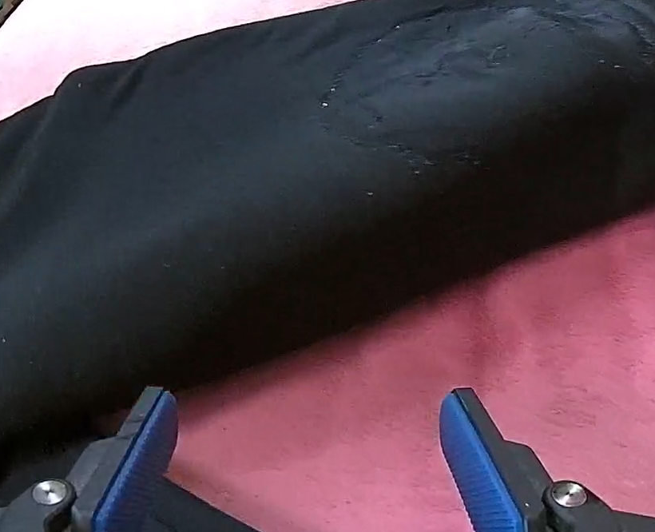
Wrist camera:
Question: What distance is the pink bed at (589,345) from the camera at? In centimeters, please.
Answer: Roughly 15 cm.

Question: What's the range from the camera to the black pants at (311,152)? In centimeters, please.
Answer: Roughly 15 cm.

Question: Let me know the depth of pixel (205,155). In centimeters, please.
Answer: Estimated at 17 cm.

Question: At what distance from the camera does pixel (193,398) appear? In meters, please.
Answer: It's roughly 0.16 m from the lens.

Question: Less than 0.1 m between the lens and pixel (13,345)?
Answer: no

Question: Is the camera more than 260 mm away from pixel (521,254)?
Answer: no

